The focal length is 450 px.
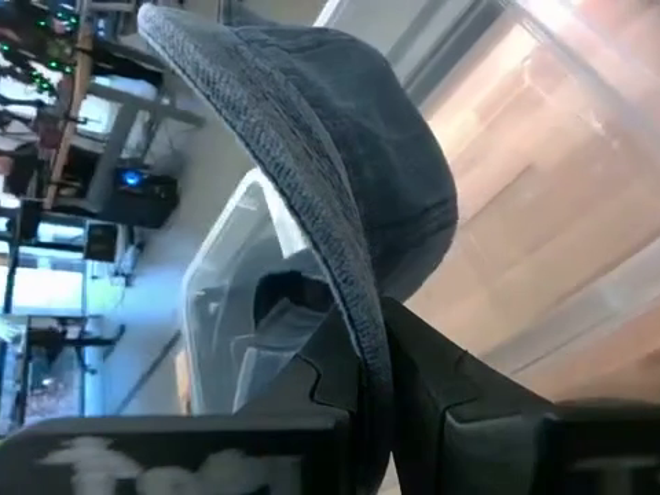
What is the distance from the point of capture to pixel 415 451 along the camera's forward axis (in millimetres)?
74

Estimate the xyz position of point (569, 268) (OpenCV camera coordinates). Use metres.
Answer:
(0.159, 0.014, 0.291)

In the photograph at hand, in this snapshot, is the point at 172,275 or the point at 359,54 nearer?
the point at 359,54

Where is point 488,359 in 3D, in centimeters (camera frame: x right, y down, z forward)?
(11.8, 8.3, 32.9)

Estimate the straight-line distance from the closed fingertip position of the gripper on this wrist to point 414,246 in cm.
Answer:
3.1

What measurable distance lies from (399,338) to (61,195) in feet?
11.659

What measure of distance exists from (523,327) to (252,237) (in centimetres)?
22.4

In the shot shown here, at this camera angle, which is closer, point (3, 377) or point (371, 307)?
point (371, 307)

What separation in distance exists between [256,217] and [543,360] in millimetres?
240

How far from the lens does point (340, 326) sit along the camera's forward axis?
8.7 centimetres

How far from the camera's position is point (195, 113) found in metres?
2.836

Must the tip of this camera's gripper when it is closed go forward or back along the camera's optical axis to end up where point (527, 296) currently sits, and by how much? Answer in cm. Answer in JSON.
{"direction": "forward", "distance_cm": 20.3}

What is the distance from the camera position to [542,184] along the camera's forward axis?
314mm

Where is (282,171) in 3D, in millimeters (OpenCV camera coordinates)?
(-8, -12, 73)

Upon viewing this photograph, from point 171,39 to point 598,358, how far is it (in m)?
0.292

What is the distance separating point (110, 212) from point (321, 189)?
3.386 metres

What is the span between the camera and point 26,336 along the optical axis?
3656mm

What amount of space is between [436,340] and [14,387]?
4485 mm

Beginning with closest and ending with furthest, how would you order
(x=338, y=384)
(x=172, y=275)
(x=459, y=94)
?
(x=338, y=384) < (x=459, y=94) < (x=172, y=275)

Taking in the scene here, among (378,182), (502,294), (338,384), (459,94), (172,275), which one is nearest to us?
(338,384)

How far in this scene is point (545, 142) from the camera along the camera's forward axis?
316mm

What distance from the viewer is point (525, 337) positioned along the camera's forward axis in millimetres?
309

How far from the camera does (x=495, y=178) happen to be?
345 millimetres

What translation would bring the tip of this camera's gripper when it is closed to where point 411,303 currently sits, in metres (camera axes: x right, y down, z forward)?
(0.062, 0.031, 0.290)

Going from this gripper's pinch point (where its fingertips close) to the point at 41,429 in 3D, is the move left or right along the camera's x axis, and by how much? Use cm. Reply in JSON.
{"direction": "left", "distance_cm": 3.3}

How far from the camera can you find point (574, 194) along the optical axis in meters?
0.295

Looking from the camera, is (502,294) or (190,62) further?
(502,294)
